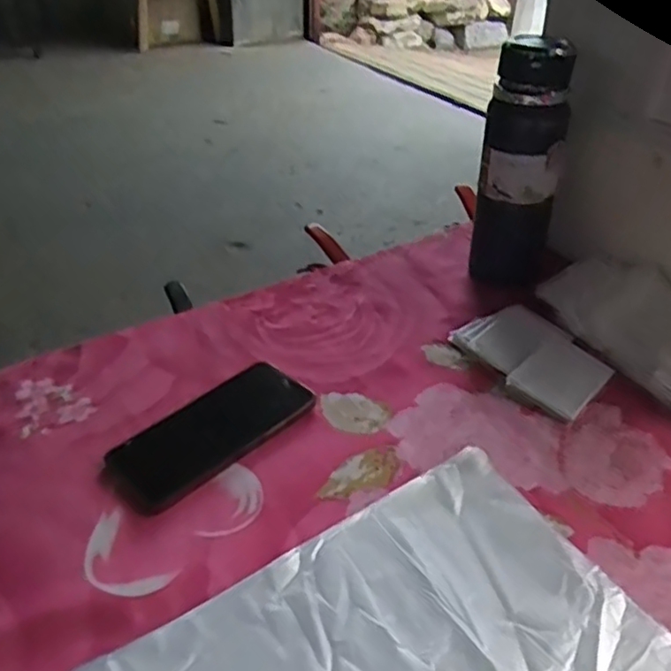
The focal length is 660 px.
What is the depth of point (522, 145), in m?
0.65
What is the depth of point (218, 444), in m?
0.54
